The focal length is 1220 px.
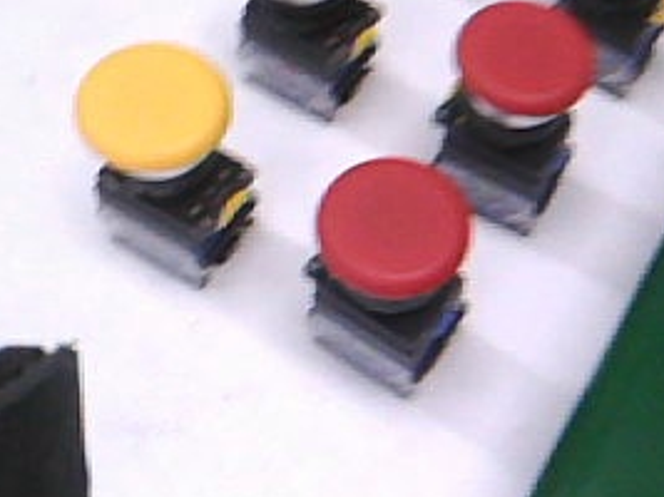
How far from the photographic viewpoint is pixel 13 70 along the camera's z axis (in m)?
0.41

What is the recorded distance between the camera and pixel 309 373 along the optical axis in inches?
14.13

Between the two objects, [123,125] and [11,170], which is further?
[11,170]

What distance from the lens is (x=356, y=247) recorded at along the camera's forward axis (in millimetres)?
294

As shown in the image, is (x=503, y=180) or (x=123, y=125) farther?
(x=503, y=180)

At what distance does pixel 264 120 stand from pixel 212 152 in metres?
0.06

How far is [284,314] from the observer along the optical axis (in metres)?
0.37

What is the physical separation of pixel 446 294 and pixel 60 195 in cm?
13.0

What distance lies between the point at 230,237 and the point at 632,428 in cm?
13.7

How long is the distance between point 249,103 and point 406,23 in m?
0.06

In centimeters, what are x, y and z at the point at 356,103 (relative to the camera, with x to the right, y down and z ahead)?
(0.8, -4.8, 40.1)

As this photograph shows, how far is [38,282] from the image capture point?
37.3cm

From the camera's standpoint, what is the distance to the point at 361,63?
386mm

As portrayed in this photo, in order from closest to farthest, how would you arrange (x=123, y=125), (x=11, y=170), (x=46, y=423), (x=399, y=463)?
1. (x=46, y=423)
2. (x=123, y=125)
3. (x=399, y=463)
4. (x=11, y=170)

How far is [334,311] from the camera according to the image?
0.33m

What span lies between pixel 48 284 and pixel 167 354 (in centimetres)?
4.2

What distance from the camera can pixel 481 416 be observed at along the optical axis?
0.35 m

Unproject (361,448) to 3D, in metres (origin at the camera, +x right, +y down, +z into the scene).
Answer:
(0.009, 0.055, 0.349)

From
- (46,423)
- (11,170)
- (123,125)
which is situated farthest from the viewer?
(11,170)

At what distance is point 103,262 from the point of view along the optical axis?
14.80 inches

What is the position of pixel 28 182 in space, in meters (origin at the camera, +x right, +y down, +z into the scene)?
(-0.091, -0.021, 0.388)

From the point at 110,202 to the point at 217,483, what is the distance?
8.2cm
